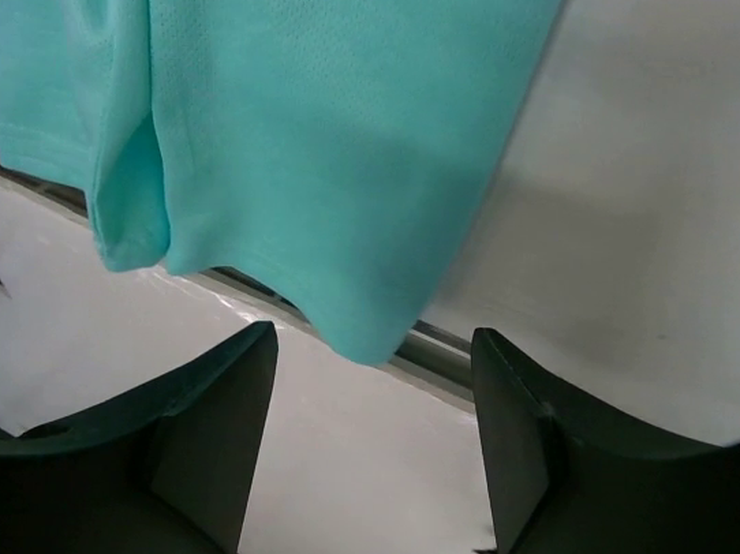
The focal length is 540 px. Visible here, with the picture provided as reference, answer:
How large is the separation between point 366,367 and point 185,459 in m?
0.151

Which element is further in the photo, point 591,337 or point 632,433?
point 591,337

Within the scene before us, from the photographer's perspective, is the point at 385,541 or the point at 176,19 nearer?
the point at 176,19

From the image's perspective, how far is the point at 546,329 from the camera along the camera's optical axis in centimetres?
18.0

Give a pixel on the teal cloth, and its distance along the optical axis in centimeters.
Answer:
(326,109), 15.9 centimeters

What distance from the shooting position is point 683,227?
0.135 m

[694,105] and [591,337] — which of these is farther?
[591,337]

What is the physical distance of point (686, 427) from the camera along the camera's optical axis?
0.179 m

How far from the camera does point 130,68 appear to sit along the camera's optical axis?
6.55 inches

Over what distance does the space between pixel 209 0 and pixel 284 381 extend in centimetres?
18.7

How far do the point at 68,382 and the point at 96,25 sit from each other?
39.6cm

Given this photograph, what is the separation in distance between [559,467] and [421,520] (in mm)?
271

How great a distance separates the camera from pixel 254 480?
420 mm

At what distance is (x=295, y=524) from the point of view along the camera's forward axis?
449 millimetres

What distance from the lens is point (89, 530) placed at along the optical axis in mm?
64

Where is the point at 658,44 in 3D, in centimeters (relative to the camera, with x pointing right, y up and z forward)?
(6.3, 5.0, 11.2)

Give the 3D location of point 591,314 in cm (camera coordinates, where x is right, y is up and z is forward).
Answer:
(7.1, -1.2, 16.8)

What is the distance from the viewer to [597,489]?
0.062 m
